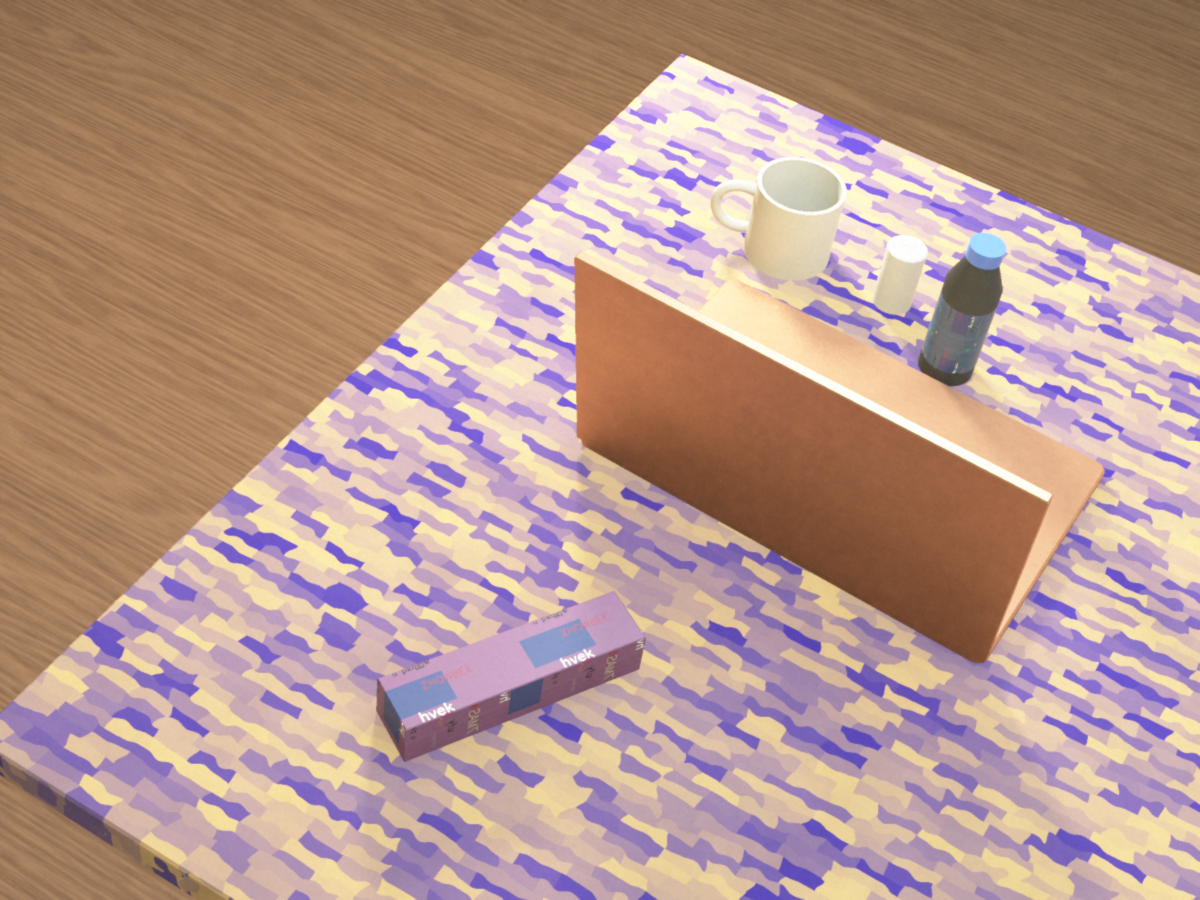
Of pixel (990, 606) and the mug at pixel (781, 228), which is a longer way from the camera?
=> the mug at pixel (781, 228)
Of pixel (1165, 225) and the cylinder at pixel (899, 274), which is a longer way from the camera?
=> pixel (1165, 225)
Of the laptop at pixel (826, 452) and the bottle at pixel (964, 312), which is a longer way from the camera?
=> the bottle
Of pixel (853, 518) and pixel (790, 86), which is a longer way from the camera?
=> pixel (790, 86)
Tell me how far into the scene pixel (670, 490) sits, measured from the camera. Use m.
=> 1.39 meters
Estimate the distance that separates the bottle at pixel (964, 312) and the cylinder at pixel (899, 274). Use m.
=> 0.10 meters
